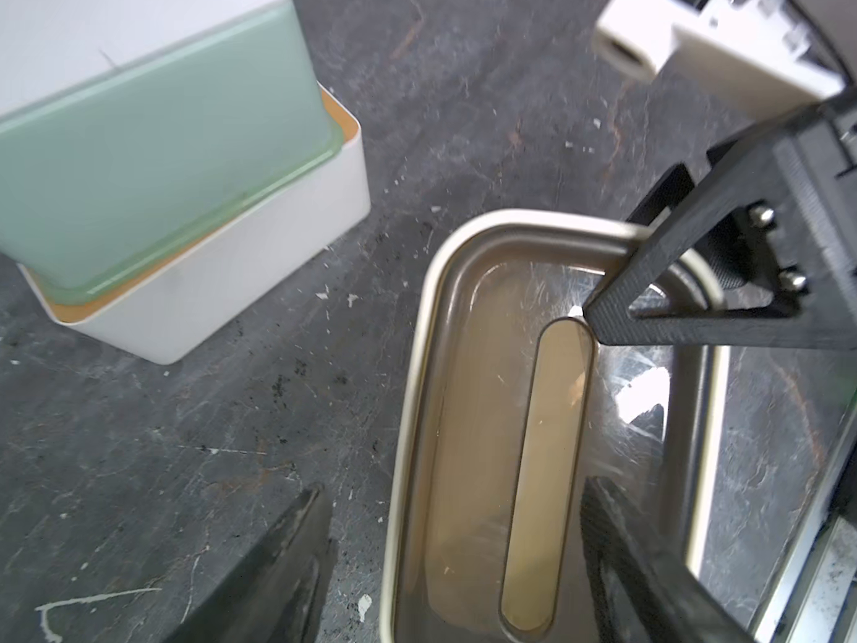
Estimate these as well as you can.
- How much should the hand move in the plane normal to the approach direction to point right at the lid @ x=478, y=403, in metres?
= 0.008 to the right / 0.036 down
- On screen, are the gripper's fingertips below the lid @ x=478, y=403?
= yes
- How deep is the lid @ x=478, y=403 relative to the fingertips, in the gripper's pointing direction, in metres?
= 0.071
